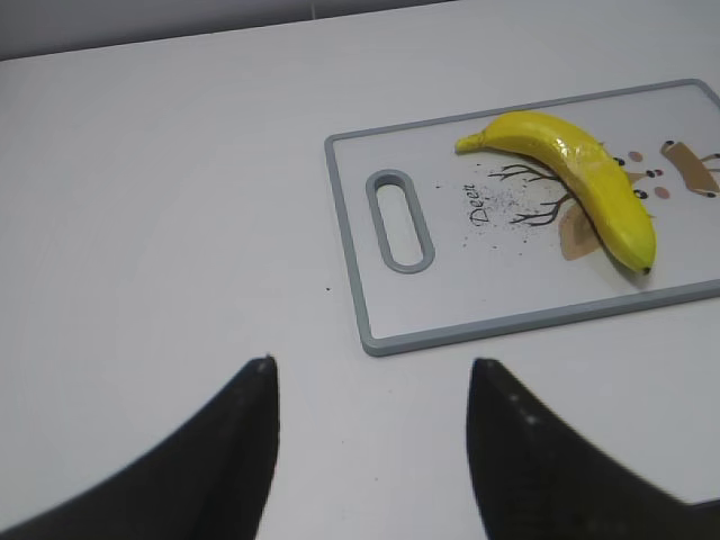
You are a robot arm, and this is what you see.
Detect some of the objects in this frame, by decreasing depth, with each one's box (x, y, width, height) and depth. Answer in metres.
yellow banana: [456, 111, 200, 162]; 0.411 m
white cutting board: [326, 80, 394, 276]; 0.406 m

